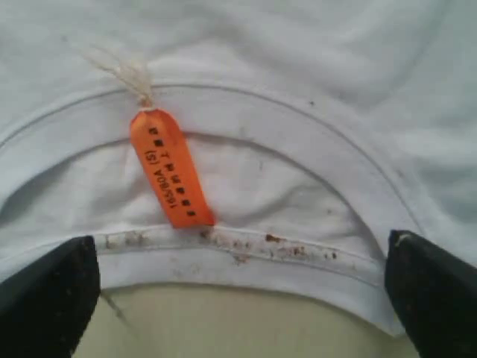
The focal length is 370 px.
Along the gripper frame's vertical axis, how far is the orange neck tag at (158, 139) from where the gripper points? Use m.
up: 0.032 m
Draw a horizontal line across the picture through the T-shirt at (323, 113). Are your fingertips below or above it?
below
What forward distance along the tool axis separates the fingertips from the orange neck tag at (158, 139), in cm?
roughly 2.8 cm
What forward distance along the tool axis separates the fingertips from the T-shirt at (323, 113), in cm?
roughly 3.4 cm
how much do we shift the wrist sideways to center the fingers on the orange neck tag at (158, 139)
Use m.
left: 0.031 m
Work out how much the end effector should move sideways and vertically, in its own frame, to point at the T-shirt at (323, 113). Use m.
right: 0.031 m / up: 0.041 m
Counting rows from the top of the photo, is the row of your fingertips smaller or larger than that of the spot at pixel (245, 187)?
larger
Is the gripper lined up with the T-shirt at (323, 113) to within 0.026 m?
nope
